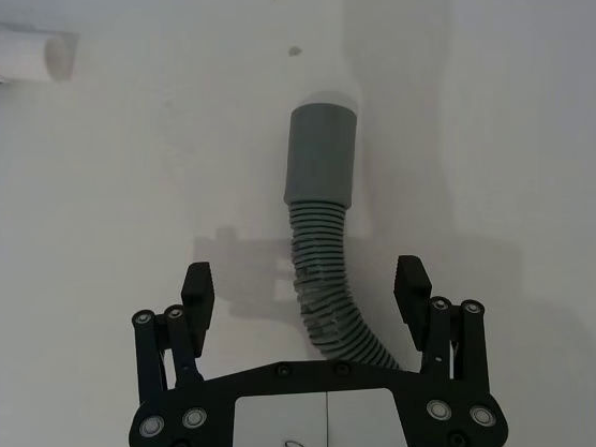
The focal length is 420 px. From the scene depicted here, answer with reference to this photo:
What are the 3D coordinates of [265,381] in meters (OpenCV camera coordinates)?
(-0.009, 0.043, 0.113)

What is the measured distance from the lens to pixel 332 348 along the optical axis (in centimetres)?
15.3

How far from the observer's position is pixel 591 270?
16.3 cm

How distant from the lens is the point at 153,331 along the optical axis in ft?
0.47

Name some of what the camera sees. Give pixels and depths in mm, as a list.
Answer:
- plain grey cuff (322, 157): 153 mm
- white stub (25, 56): 171 mm

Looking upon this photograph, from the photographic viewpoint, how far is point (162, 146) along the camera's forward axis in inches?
7.24

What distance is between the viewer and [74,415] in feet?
0.60

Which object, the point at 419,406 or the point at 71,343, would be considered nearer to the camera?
the point at 419,406

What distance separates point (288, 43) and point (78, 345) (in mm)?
162

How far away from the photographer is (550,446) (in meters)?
0.16

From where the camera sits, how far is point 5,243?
0.19 metres

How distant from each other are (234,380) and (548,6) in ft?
0.60

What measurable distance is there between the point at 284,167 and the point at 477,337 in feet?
0.32

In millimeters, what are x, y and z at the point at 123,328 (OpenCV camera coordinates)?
(-77, 46, 182)

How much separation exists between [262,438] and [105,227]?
0.415 feet

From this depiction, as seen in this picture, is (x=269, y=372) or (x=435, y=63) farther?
(x=435, y=63)

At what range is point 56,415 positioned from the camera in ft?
0.60
